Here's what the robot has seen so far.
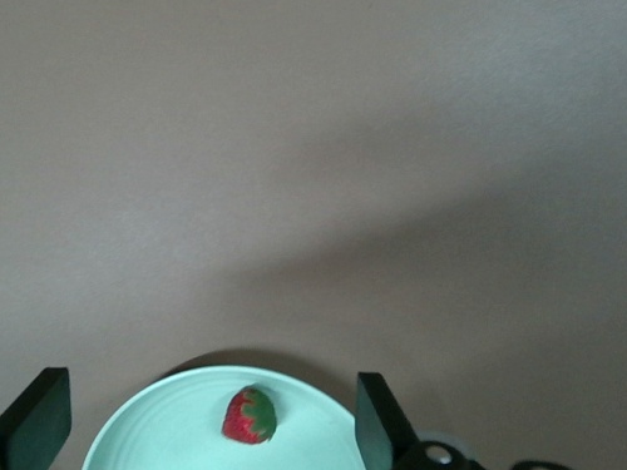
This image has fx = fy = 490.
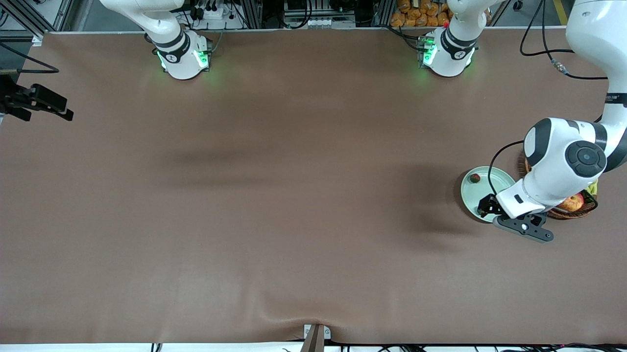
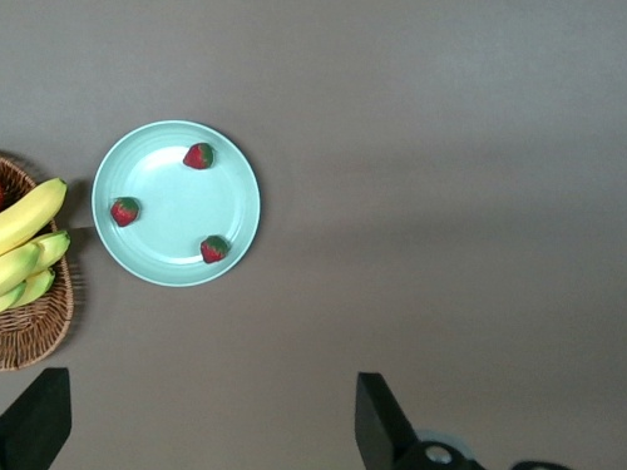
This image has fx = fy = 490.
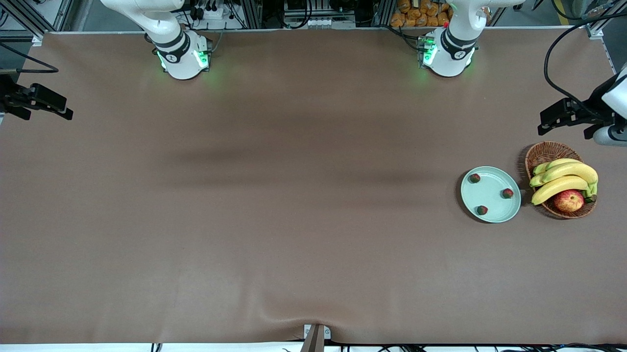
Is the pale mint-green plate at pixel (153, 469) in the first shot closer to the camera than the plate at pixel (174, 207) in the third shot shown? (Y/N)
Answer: Y
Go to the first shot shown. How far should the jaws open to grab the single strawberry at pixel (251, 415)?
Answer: ~3.0 cm
